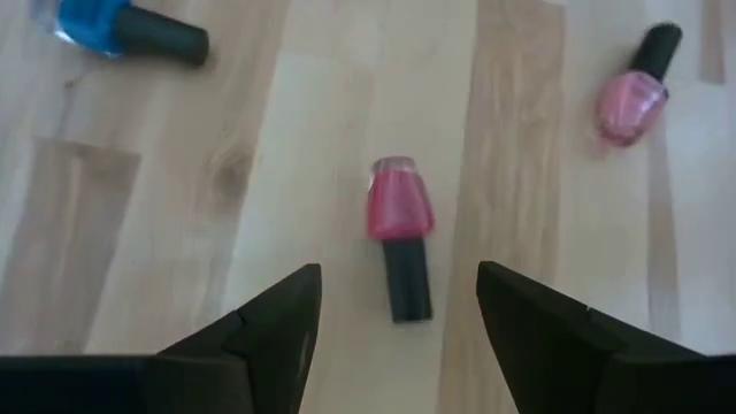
Reading the scene left to right like a line of text, which comes first, the blue bottle @ (x=119, y=29) or the dark cap @ (x=652, y=58)? -> the blue bottle
If the image is cropped to the columns between its left edge and the blue bottle @ (x=119, y=29)'s center, is the dark cap @ (x=652, y=58)'s center inside the crop? -> no
Sorting by position in the frame with the highest in the image listed first, which of the pink nail polish bottle @ (x=635, y=97) or the blue bottle @ (x=119, y=29) comes first? -> the blue bottle
Which of the pink nail polish bottle @ (x=635, y=97) or the blue bottle @ (x=119, y=29) would a wiper moving upward from the image's bottom border reach sooner? -> the pink nail polish bottle
